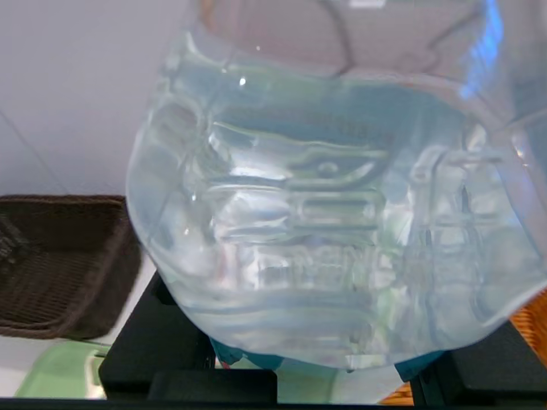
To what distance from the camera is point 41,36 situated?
0.365 meters

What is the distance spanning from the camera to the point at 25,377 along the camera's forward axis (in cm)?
45.1

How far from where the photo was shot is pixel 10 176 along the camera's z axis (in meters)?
0.538

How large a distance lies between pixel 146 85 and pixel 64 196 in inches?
10.30

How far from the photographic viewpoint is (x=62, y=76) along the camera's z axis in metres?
0.393

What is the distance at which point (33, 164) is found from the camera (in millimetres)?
508

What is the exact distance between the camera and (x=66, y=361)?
454mm

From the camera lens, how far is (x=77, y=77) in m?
0.391

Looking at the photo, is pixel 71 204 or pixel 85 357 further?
pixel 71 204

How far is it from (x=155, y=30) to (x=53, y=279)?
1.426ft

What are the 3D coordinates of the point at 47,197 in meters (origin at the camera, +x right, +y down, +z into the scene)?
(-0.338, -0.011, 0.550)

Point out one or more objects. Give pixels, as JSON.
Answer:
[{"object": "bottle", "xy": [352, 199]}]

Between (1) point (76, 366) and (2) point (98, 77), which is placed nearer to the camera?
(2) point (98, 77)

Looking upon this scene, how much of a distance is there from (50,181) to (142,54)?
27.9cm

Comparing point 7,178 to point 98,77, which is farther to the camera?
point 7,178

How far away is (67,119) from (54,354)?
0.296m

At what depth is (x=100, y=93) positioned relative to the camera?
1.312ft

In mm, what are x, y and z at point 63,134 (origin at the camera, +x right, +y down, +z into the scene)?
(-260, -88, 455)
